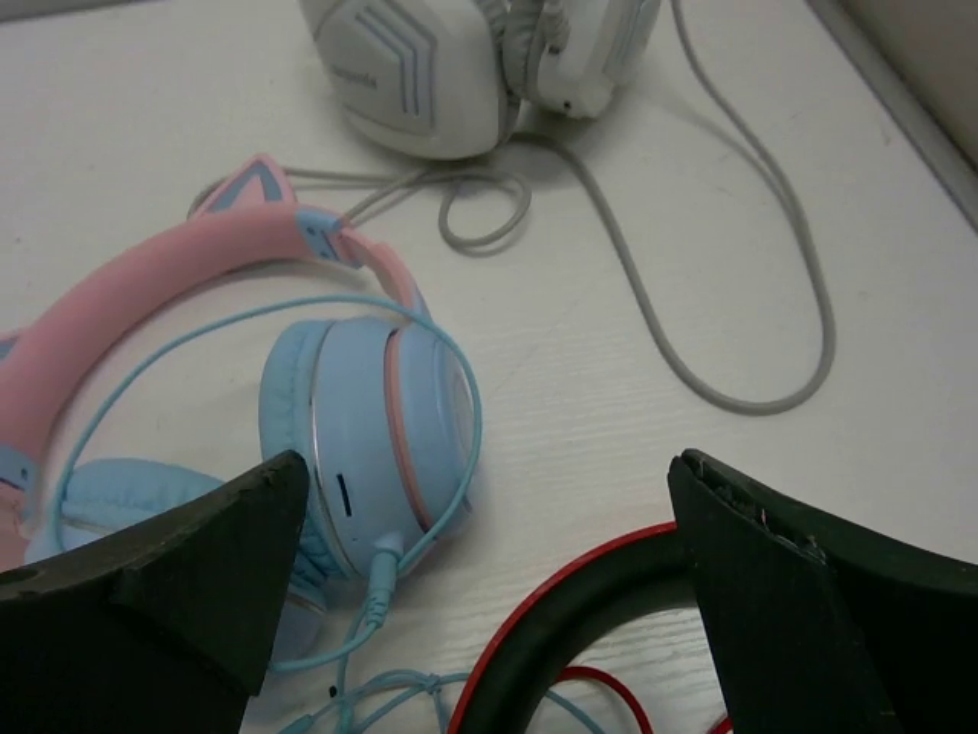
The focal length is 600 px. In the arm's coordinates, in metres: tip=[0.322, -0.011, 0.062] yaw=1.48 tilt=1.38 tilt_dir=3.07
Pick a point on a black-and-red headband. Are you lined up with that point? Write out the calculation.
Black-and-red headband: pixel (612, 612)
Where the gripper would land if lowered straight down: (502, 550)
Gap right in the picture ≈ 0.034 m
Gap up in the picture ≈ -0.026 m
Picture right, in the arm's axes = (cos(yaw), sin(yaw)) = (cos(1.48), sin(1.48)) = (0.091, 0.996)
Picture up, in the arm's axes = (-sin(yaw), cos(yaw)) = (-0.996, 0.091)
Move = gap right × picture right + gap up × picture up = 0.034 × (0.091, 0.996) + (-0.026) × (-0.996, 0.091) = (0.029, 0.031) m
Goal = tip + move = (0.322, -0.011) + (0.029, 0.031) = (0.351, 0.020) m
Distance to move = √(0.029² + 0.031²) = 0.042 m
Lined up (within 0.02 m)? 0.042 ≥ 0.02, so no
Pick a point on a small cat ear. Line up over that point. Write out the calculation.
Small cat ear: pixel (251, 187)
Where the gripper would land if lowered straight down: (502, 550)
Gap right in the picture ≈ -0.110 m
Gap up in the picture ≈ 0.163 m
Picture right, in the arm's axes = (cos(yaw), sin(yaw)) = (cos(1.48), sin(1.48)) = (0.091, 0.996)
Picture up, in the arm's axes = (-sin(yaw), cos(yaw)) = (-0.996, 0.091)
Move = gap right × picture right + gap up × picture up = -0.110 × (0.091, 0.996) + 0.163 × (-0.996, 0.091) = (-0.172, -0.095) m
Goal = tip + move = (0.322, -0.011) + (-0.172, -0.095) = (0.150, -0.106) m
Distance to move = √((-0.172)² + (-0.095)²) = 0.196 m
Lined up before moving (within 0.02 m)? 0.196 ≥ 0.02, so no
